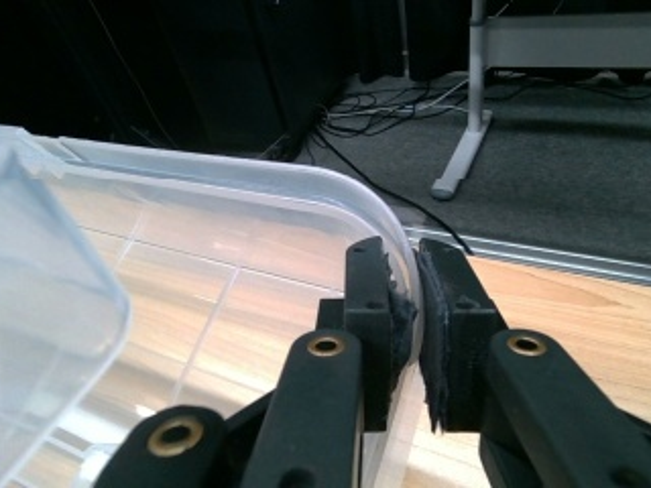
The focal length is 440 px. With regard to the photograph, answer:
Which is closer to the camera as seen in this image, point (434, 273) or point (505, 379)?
point (505, 379)

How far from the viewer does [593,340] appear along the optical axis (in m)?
0.232

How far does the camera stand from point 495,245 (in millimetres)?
1168

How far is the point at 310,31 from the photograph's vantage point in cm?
160.1

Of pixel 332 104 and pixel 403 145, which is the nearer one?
pixel 403 145

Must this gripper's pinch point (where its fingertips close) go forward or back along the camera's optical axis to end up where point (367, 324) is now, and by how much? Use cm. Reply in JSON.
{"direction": "back", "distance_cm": 3.6}

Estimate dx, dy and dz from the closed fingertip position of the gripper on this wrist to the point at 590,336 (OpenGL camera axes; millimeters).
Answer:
(129, -45, -122)

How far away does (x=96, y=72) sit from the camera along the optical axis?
4.094 ft

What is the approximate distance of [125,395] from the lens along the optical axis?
254 mm

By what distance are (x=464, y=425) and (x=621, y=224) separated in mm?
1308

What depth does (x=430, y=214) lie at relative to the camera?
4.319 feet

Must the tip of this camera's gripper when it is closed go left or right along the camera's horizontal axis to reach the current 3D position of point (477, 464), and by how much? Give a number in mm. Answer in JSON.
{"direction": "right", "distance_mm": 52}

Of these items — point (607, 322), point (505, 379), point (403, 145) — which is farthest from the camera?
point (403, 145)

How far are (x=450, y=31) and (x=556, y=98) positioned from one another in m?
0.486

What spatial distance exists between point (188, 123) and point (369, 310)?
1.597 m

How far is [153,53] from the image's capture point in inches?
53.87

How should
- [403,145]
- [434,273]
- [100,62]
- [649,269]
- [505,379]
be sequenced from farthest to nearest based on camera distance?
[403,145] > [100,62] > [649,269] > [434,273] > [505,379]

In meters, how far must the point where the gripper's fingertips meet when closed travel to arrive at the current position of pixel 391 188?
1.370

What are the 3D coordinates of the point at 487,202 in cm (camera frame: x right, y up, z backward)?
(48.9, 12.6, -129.5)

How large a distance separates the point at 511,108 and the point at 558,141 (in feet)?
0.873

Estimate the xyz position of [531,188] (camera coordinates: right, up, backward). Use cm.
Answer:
(63.1, 17.1, -129.7)

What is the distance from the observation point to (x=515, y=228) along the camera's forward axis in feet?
3.944

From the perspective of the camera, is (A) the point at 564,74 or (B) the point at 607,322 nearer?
(B) the point at 607,322

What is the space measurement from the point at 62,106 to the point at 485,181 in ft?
4.135

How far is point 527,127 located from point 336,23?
0.868 metres

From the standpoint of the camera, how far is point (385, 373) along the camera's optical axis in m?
0.076

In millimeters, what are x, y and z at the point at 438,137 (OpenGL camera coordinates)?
(418, 393, -1598)
